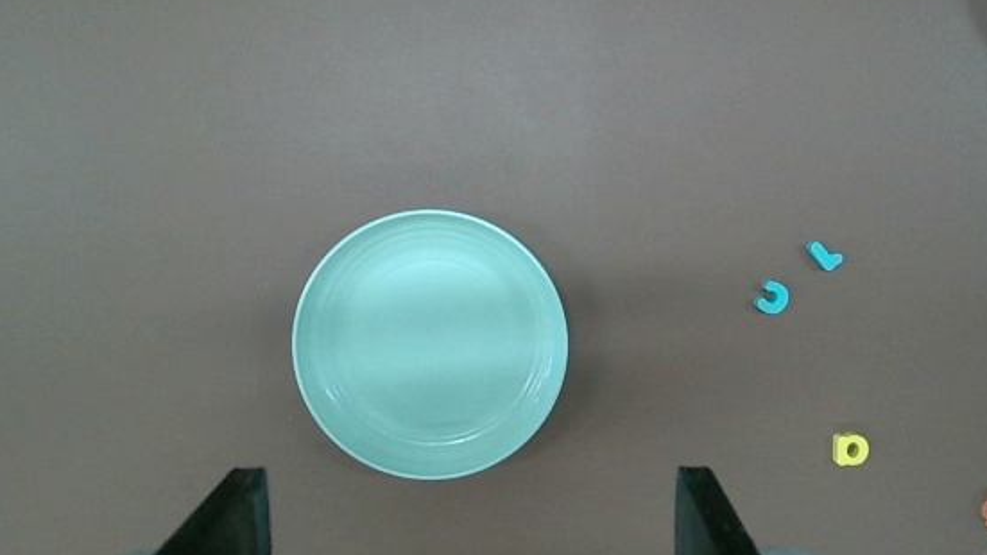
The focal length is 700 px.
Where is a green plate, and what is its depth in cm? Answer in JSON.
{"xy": [430, 330], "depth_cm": 52.1}
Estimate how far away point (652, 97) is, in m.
0.521
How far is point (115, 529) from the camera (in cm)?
52.9
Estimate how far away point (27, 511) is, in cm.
52.6
